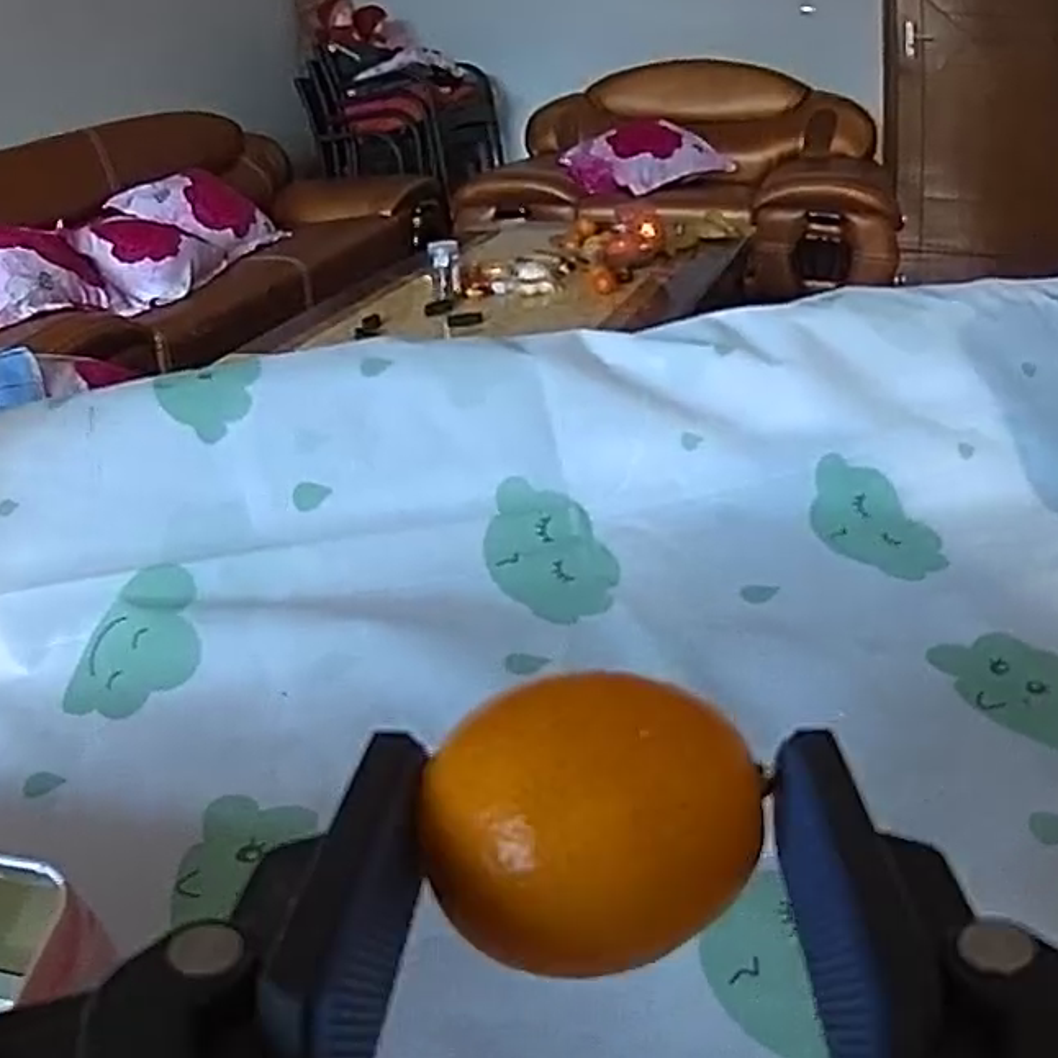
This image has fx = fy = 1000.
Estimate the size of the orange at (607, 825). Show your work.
Real size ≈ 3.8 cm
Endpoints: (421, 825), (762, 825)
Apparent size = 762 - 421 = 341 px
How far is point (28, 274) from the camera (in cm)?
203.6
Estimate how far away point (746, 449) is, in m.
0.377
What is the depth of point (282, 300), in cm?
257.8
